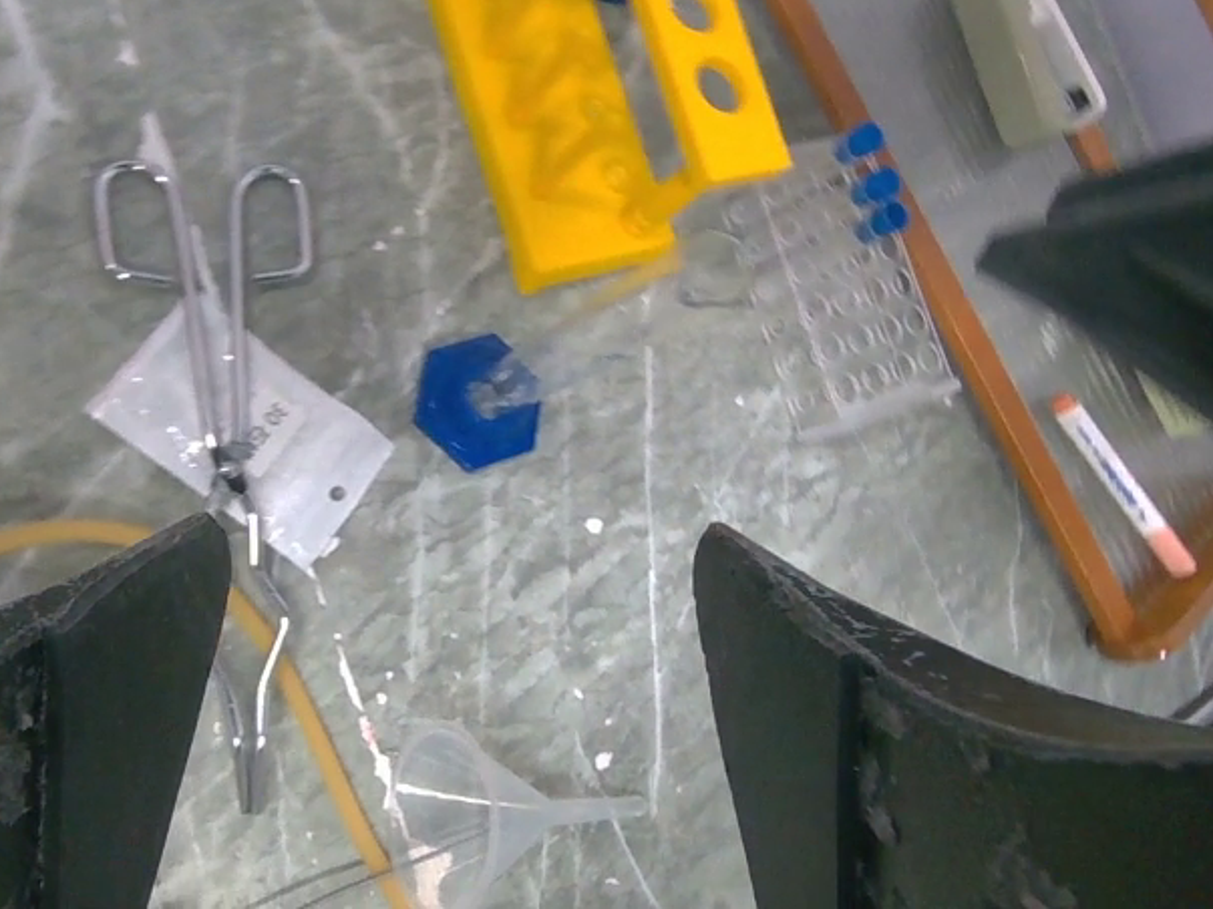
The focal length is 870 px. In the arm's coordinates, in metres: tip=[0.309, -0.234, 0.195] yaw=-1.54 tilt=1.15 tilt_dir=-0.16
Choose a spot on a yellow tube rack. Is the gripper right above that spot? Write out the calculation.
Yellow tube rack: at (582, 200)
Where the gripper would land: (284, 582)
Gap right in the picture ≈ 0.112 m
Gap up in the picture ≈ 0.165 m
Picture right, in the arm's axes = (cos(yaw), sin(yaw)) = (cos(-1.54), sin(-1.54)) = (0.031, -1.000)
Picture up, in the arm's axes = (-sin(yaw), cos(yaw)) = (1.000, 0.031)
Move = gap right × picture right + gap up × picture up = 0.112 × (0.031, -1.000) + 0.165 × (1.000, 0.031) = (0.168, -0.107) m
Target = tip + move = (0.309, -0.234) + (0.168, -0.107) = (0.477, -0.341) m
Distance to move = √(0.168² + (-0.107)²) = 0.199 m
Lined up (within 0.02 m)? 0.199 ≥ 0.02, so no
